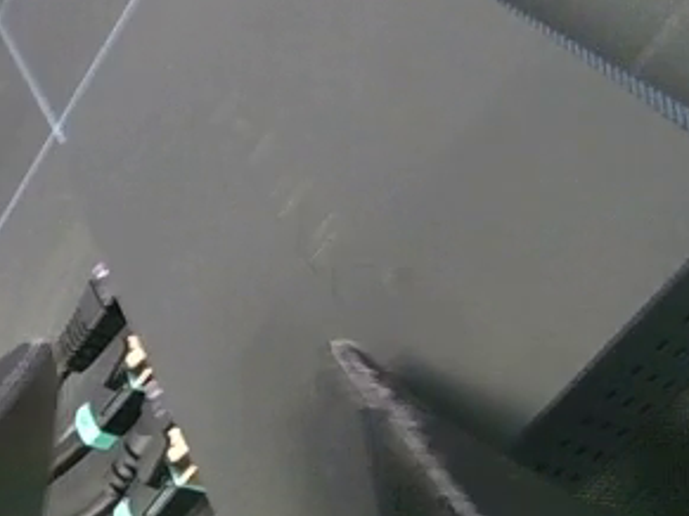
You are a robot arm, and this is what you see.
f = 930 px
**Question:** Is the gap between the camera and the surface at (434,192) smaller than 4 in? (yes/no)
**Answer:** no

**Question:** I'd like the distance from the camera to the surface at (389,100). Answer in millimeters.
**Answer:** 165 mm

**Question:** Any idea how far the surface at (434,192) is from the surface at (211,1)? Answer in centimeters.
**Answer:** 9.1 cm

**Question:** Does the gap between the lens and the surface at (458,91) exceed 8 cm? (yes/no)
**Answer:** yes

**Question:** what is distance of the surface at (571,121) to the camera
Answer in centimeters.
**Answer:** 13.9 cm

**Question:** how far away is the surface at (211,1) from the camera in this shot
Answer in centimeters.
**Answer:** 21.4 cm

